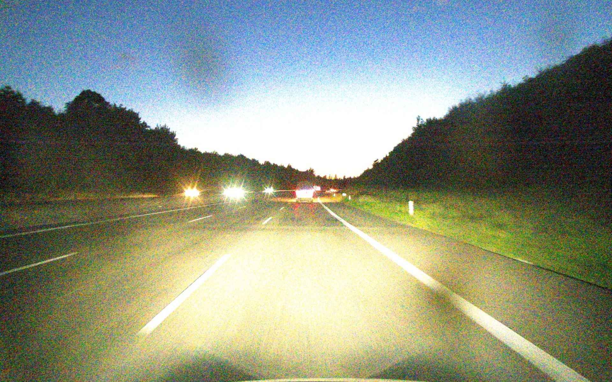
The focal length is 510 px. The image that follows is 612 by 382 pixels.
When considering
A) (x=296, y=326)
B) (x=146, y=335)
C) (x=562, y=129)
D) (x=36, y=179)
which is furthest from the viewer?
(x=36, y=179)

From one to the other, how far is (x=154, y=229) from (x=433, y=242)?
9.34m

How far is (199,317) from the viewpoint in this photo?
599cm

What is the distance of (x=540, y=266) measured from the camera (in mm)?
10513

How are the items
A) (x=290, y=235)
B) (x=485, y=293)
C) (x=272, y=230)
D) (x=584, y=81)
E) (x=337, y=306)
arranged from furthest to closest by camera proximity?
(x=584, y=81) > (x=272, y=230) > (x=290, y=235) > (x=485, y=293) > (x=337, y=306)

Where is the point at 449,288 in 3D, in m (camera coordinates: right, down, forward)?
(2.17, 1.50, 8.05)

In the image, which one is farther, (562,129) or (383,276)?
(562,129)

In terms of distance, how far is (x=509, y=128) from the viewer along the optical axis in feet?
108

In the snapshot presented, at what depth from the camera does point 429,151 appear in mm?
57031

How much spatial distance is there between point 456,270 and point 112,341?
22.2ft

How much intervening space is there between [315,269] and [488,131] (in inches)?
1266

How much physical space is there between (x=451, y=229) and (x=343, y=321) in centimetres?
1376

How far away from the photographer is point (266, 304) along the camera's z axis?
6.83m

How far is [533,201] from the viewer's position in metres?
20.3

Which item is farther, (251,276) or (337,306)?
(251,276)

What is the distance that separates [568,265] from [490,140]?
26.1m

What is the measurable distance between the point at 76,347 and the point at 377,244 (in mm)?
10391

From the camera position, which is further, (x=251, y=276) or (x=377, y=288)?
(x=251, y=276)

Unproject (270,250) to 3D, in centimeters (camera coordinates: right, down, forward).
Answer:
(-97, 145, 1245)

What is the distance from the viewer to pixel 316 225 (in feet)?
70.2

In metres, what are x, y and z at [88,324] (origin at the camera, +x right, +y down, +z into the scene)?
(-2.41, 1.41, 5.59)

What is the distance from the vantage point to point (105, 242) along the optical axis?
45.2ft

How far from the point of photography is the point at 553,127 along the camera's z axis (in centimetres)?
2816
